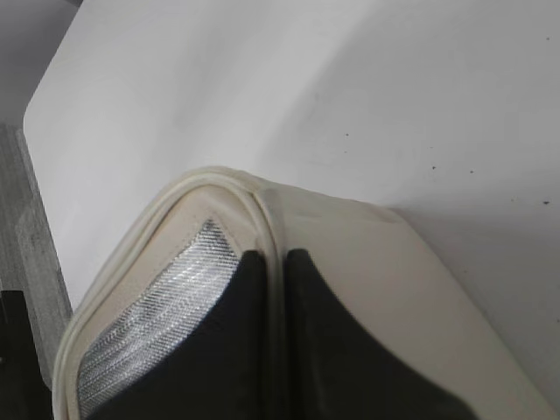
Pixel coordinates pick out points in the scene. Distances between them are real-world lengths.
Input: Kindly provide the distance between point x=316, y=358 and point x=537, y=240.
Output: 7.3 in
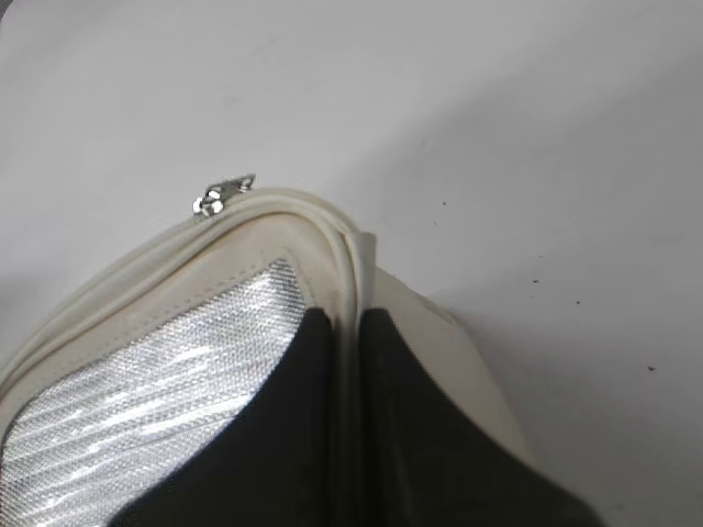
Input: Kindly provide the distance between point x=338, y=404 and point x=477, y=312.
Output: 6.6 in
